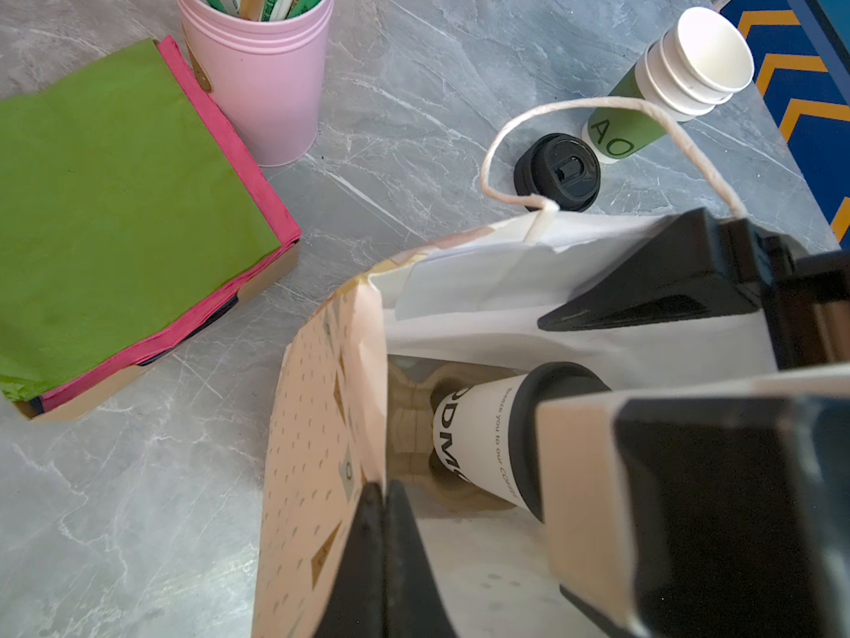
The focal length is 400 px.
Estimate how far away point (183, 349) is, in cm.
32.9
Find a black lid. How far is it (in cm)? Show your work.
Position in the image: (557, 167)
Edge pixels: (521, 157), (599, 183)
Size in pixels = sqrt((599 - 521)^2 + (183 - 157)^2) = 82 px
Actual size: about 8.8 cm
Depth = focal length * actual size / size in pixels = 400 * 8.8 / 82 = 42.9 cm
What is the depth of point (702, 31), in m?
0.376
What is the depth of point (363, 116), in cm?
43.2
